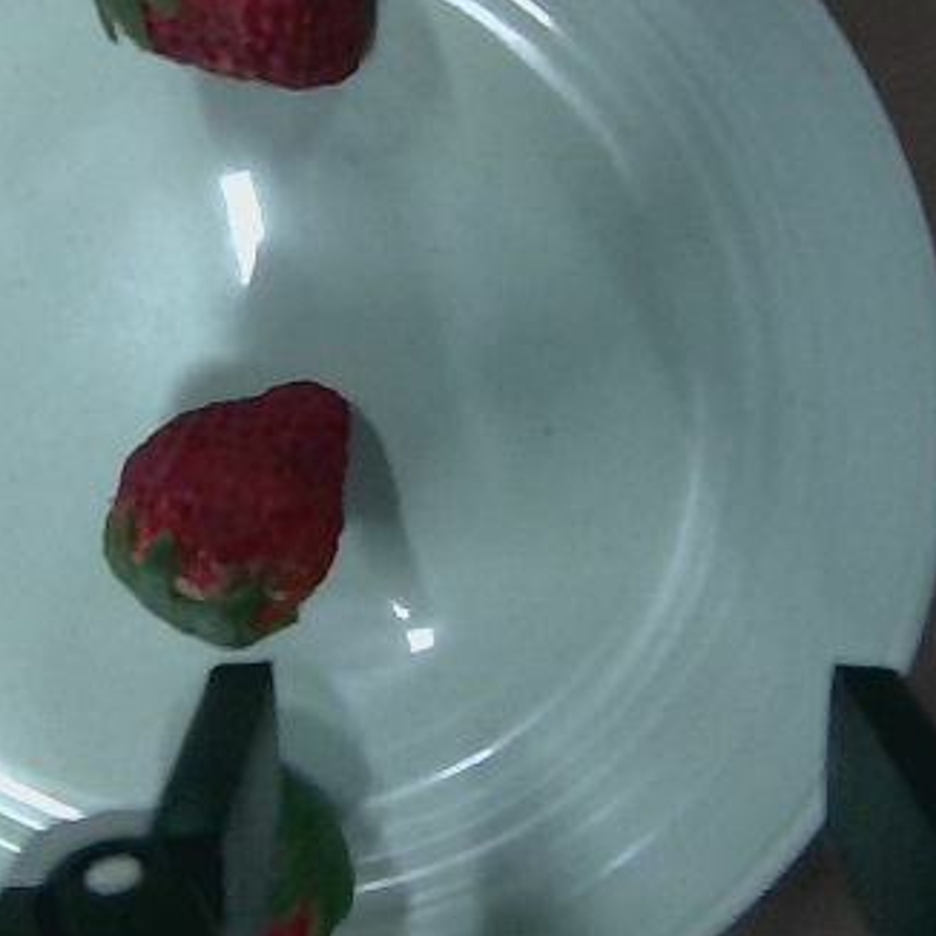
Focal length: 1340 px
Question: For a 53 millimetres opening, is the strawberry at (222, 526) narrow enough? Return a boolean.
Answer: true

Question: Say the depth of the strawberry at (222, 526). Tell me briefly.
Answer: I'd say 175 millimetres.

